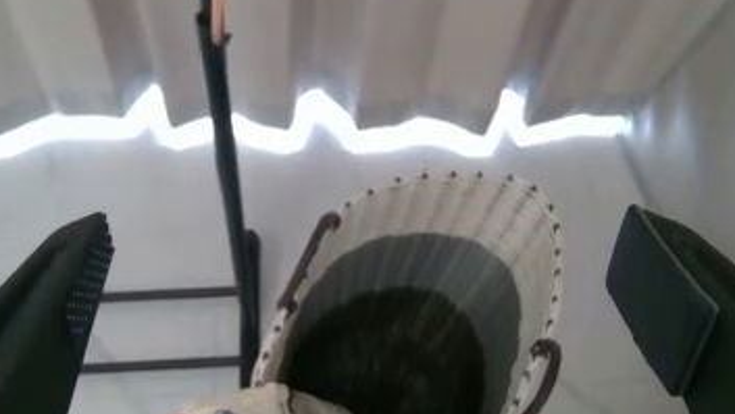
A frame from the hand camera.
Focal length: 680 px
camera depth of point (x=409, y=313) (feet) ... 4
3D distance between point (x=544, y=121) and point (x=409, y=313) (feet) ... 2
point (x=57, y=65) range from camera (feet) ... 4
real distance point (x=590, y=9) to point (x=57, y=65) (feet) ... 3
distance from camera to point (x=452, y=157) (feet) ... 5
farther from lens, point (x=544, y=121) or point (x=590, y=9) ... point (x=544, y=121)
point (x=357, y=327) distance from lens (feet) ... 4
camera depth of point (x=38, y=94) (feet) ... 4
